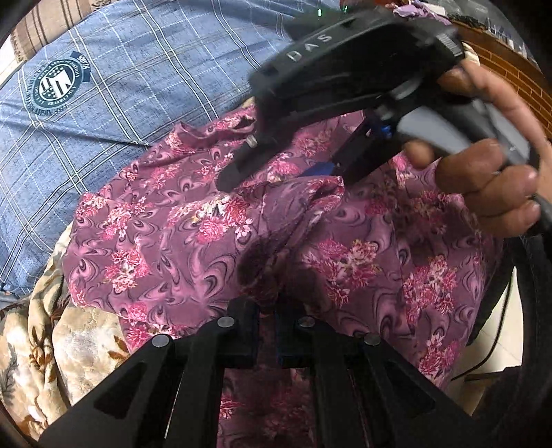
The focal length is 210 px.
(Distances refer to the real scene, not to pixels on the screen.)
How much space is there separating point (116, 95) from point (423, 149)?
52.6 centimetres

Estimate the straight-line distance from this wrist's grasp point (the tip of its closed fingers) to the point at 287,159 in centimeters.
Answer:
15.4

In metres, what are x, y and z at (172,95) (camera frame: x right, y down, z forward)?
(-0.214, -0.291, 0.369)

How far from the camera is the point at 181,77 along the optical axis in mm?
365

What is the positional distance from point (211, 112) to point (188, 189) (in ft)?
0.860

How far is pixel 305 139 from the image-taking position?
9.76 inches

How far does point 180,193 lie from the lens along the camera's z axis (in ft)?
0.887

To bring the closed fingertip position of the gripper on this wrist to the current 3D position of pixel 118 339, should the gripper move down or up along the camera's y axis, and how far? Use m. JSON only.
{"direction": "down", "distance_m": 0.085}

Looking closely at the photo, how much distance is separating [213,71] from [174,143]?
228 mm

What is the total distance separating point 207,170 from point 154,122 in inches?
8.78

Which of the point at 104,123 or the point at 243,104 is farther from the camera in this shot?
the point at 243,104

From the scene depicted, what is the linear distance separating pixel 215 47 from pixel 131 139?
0.302 m

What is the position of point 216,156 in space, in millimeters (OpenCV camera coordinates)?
(-85, -113, 324)

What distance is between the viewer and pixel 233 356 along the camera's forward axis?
0.209 ft

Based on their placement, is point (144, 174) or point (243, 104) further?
point (243, 104)

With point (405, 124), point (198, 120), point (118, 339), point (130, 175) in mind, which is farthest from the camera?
point (198, 120)

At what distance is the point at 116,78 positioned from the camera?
0.286m

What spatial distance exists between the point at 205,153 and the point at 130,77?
28.5cm

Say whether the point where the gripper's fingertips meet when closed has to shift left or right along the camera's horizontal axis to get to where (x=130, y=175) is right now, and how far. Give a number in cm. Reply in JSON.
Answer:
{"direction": "left", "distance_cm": 24.0}

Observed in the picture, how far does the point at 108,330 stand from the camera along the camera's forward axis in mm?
163

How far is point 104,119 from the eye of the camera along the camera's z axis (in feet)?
1.004

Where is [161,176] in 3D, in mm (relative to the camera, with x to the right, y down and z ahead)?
(-174, -81, 307)

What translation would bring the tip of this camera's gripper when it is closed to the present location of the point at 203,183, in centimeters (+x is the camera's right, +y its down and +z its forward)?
(-9.0, -9.3, 14.8)

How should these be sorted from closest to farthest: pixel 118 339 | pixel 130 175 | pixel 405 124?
pixel 405 124 → pixel 118 339 → pixel 130 175

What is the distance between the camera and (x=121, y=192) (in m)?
0.287

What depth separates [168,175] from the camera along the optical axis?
306 millimetres

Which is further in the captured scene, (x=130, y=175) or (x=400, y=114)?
(x=130, y=175)
